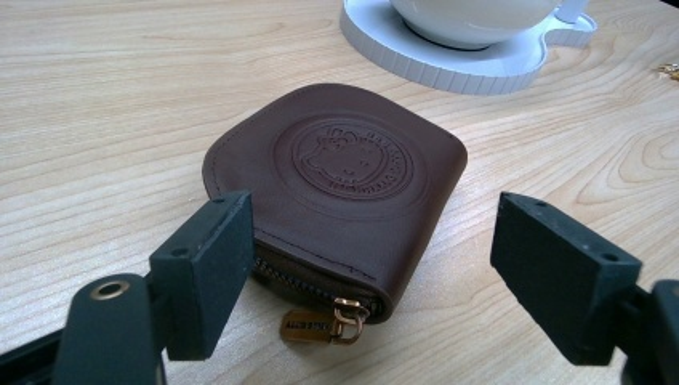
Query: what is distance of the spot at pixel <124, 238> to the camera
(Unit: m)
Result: 0.134
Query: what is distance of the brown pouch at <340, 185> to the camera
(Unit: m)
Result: 0.128
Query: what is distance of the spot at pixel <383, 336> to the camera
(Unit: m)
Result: 0.125
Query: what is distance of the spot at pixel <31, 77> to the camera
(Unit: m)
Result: 0.184
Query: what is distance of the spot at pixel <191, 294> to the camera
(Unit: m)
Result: 0.064
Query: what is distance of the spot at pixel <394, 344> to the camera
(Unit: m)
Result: 0.124
